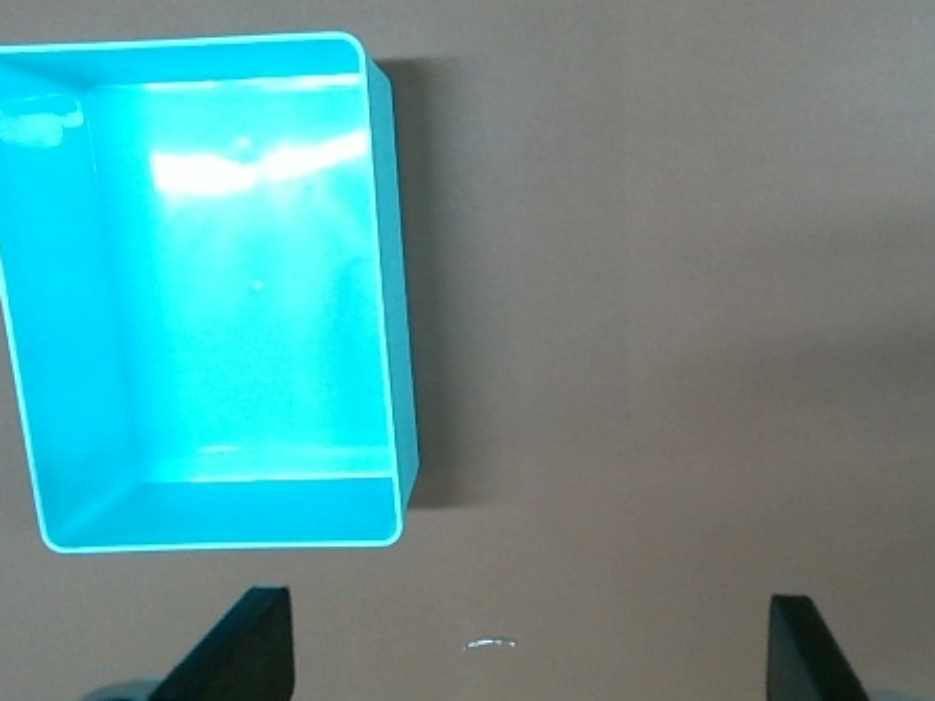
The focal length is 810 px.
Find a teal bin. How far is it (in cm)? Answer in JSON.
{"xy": [193, 195], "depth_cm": 58.9}
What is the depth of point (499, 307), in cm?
60.2
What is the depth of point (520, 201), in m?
0.588
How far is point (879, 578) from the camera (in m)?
0.641
